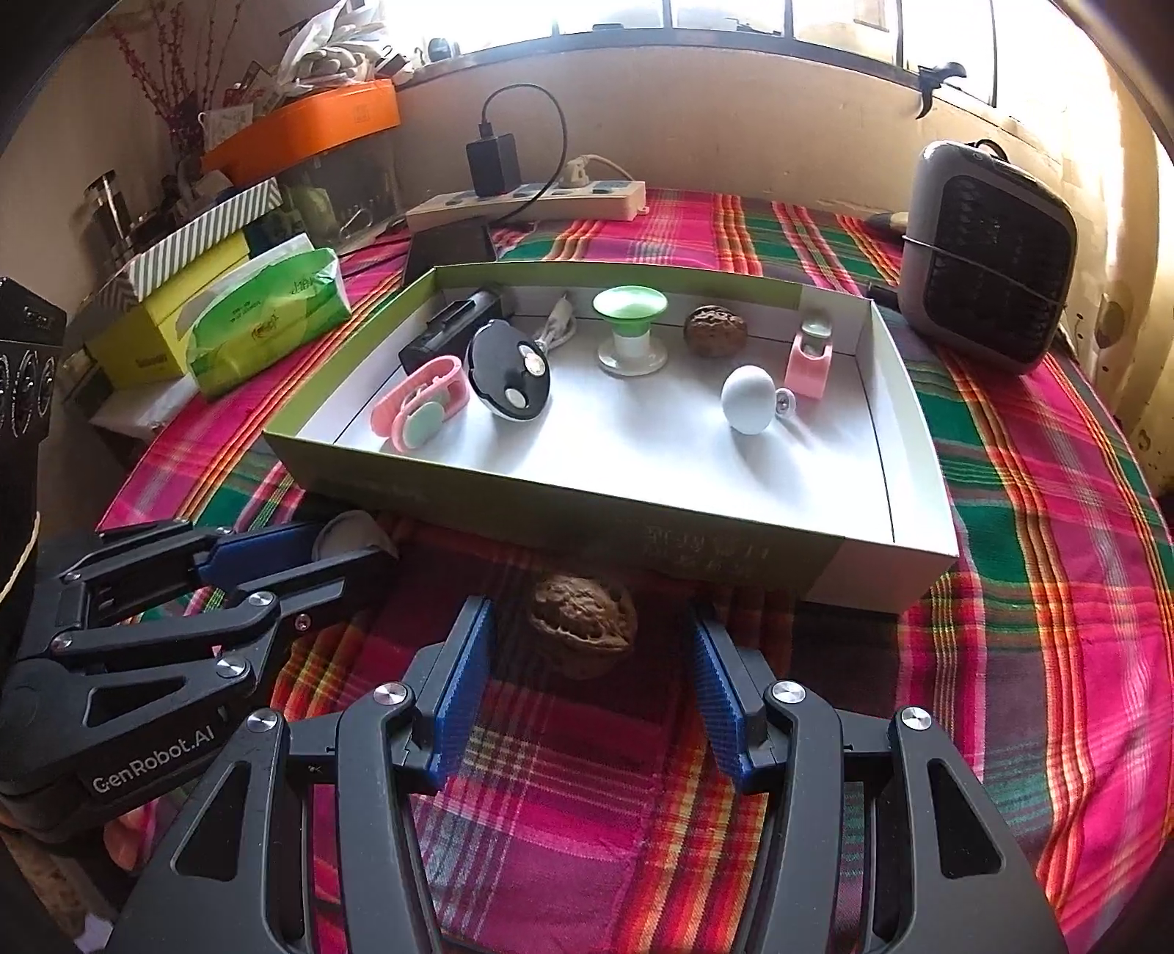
If the brown wrinkled walnut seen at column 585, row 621 and the green lid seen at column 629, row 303 were towed in a line straight toward the camera, would the brown wrinkled walnut be in front?
yes
A time-of-flight sensor at the camera times light round trips. Which gives the shorter round trip: the brown wrinkled walnut or the green lid?
the brown wrinkled walnut
